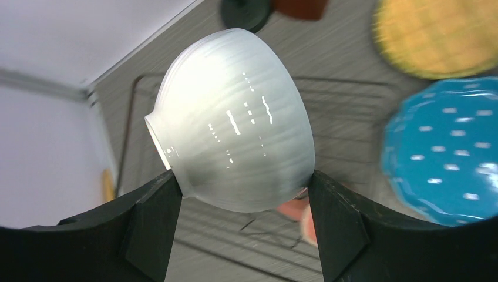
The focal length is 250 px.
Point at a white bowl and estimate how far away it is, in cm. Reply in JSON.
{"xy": [227, 121], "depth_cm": 11.3}
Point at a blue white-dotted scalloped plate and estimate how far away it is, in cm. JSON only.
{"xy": [440, 153], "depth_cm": 34.0}
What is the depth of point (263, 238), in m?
0.439
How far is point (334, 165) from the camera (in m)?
0.400
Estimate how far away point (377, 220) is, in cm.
7.1
